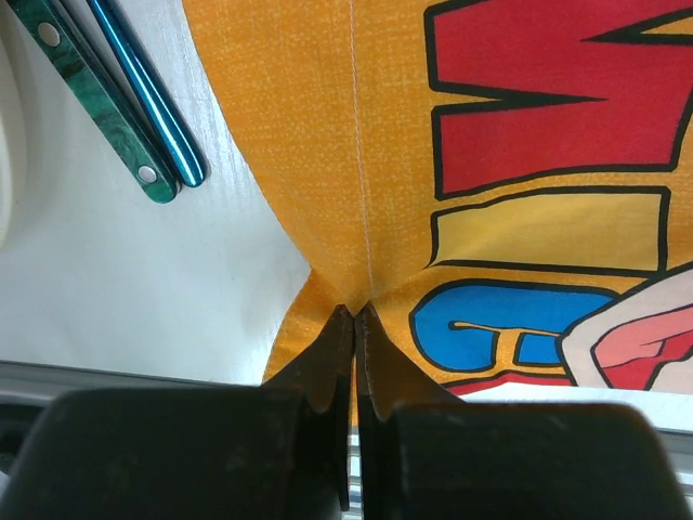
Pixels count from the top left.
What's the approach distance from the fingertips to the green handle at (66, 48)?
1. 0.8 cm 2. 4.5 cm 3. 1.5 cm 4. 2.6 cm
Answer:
2.
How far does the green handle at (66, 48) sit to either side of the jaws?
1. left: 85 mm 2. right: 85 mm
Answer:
1.
